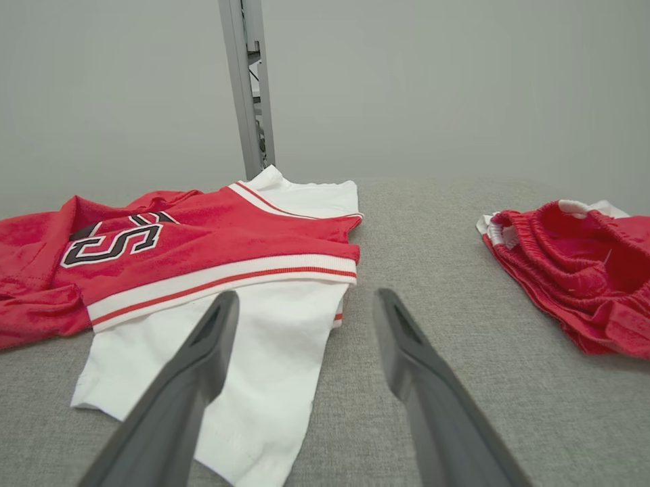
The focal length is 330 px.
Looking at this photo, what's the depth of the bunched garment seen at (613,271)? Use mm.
212

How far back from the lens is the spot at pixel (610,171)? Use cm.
75.3

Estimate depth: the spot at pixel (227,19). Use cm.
58.4

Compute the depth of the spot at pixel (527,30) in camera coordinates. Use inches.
24.1

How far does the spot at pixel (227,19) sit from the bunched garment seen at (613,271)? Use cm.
64.6

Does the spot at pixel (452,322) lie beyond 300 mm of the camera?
nope

